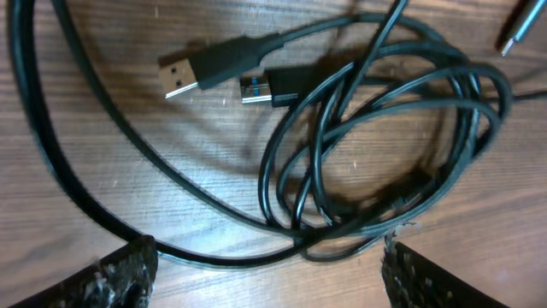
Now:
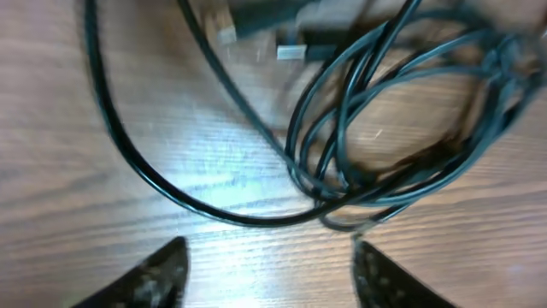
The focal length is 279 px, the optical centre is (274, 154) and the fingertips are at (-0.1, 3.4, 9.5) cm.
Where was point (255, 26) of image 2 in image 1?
[219, 80]
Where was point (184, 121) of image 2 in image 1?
[150, 174]
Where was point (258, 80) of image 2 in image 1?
[225, 126]
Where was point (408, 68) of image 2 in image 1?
[380, 103]
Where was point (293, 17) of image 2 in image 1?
[257, 65]
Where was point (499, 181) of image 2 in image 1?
[477, 195]
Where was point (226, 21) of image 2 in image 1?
[188, 75]
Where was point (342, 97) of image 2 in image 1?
[315, 134]
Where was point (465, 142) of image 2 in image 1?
[441, 168]
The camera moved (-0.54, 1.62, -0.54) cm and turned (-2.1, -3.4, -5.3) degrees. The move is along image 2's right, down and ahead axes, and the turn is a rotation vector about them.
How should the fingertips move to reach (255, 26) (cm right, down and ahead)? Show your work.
Same point in image 1: (219, 80)
Lens distortion: small
With the camera's turn undone = (219, 80) rotated by (2.1, 3.4, 5.3) degrees = (243, 66)
Shift in y = 66 − 26 = 40 px
Pixels from centre = 66 − 154 = -88 px
Depth = (focal length × move down − pixels from centre × move ahead) / shift = (279 × 1.62 − (-88) × (-0.54)) / 40 = (451.98 − 47.52) / 40 = 404.46 / 40 = 10.1 cm
Right of the camera = (x − centre x) × depth / focal length = (255 − 274) × 10.1 / 279 = -0.7 cm
Down from the camera = (y − centre y) × depth / focal length = (26 − 154) × 10.1 / 279 = -4.6 cm
From the fingertips = (right, down, depth) − fingertips = (-0.7, -4.6, 10.1) − (-0.1, 3.4, 9.5) = (-0.6, -8.0, 0.6) cm
Between the fingers? no
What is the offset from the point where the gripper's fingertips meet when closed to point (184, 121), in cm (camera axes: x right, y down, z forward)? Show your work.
Same point in image 1: (150, 174)
Lens distortion: small
With the camera's turn undone = (150, 174) rotated by (2.1, 3.4, 5.3) degrees = (169, 153)
Shift in y = 153 − 121 = 32 px
Pixels from centre = 153 − 154 = -1 px
Depth = (focal length × move down − pixels from centre × move ahead) / shift = (279 × 1.62 − (-1) × (-0.54)) / 32 = (451.98 − 0.54) / 32 = 451.44 / 32 = 14.1 cm
Right of the camera = (x − centre x) × depth / focal length = (184 − 274) × 14.1 / 279 = -4.5 cm
Down from the camera = (y − centre y) × depth / focal length = (121 − 154) × 14.1 / 279 = -1.7 cm
From the fingertips = (right, down, depth) − fingertips = (-4.5, -1.7, 14.1) − (-0.1, 3.4, 9.5) = (-4.4, -5.1, 4.6) cm
Between the fingers? no
